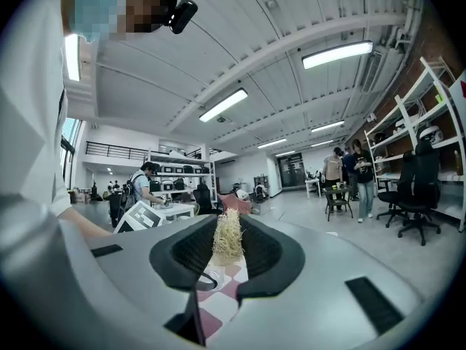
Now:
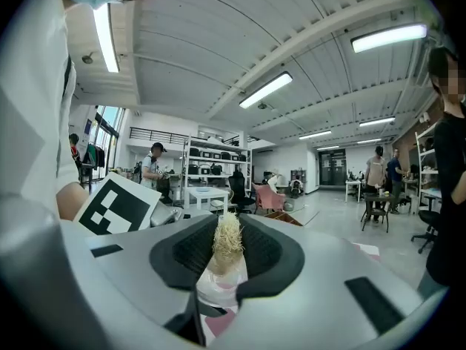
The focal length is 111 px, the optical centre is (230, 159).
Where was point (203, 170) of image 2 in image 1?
[165, 186]
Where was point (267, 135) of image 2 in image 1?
[228, 146]
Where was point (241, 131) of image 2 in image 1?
[203, 144]
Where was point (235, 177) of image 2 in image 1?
[200, 190]
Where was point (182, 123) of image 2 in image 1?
[142, 137]
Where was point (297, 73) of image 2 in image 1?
[252, 88]
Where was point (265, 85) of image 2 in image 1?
[223, 100]
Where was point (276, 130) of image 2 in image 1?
[236, 141]
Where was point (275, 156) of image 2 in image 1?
[238, 166]
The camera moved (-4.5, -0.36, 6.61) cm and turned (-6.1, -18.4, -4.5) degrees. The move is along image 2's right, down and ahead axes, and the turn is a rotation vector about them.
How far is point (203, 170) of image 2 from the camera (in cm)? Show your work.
Same point in image 1: (165, 186)
Lens distortion: too large to triangulate
Estimated depth: about 273.0 cm
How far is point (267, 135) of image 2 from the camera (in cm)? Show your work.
Same point in image 1: (228, 146)
Lens distortion: small
With the camera's turn undone = (228, 146) rotated by (6.1, 18.4, 4.5) degrees = (267, 134)
Parallax in y = 134 - 135 = -1 px, too small to triangulate
Estimated depth: about 481.7 cm
